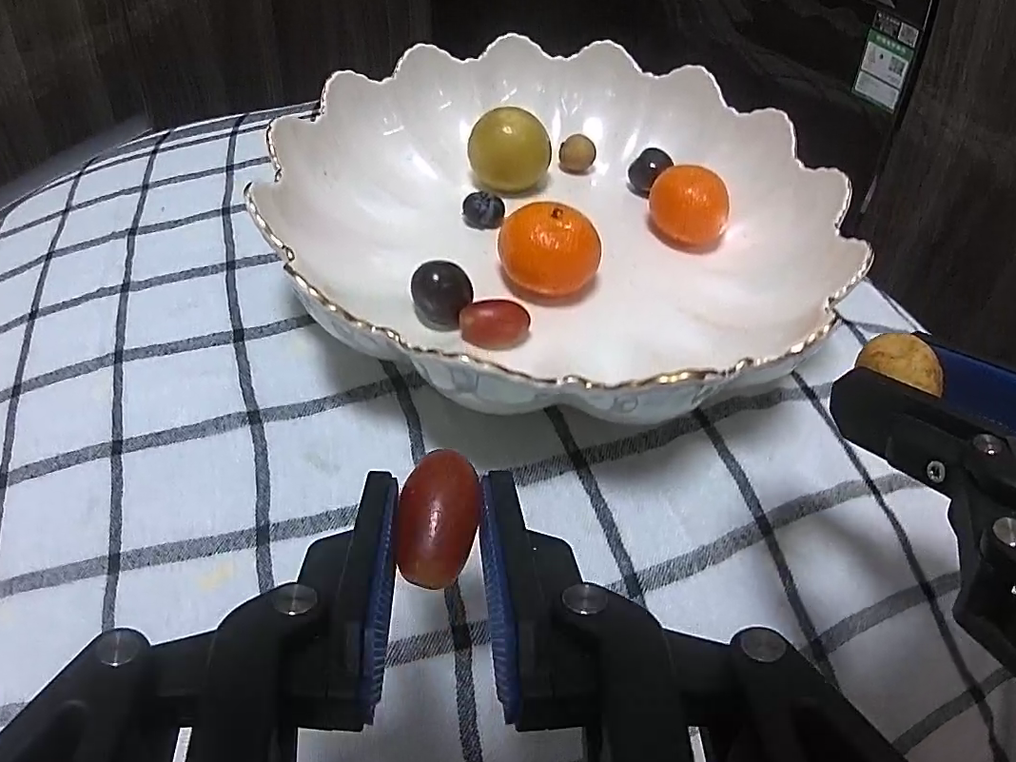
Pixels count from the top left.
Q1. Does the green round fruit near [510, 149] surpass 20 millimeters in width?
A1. yes

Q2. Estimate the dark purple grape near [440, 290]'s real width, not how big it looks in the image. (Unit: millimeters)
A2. 27 millimeters

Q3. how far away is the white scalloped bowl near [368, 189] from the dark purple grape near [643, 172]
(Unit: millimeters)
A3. 160 millimeters

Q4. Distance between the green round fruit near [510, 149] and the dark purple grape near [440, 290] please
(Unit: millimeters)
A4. 111 millimeters

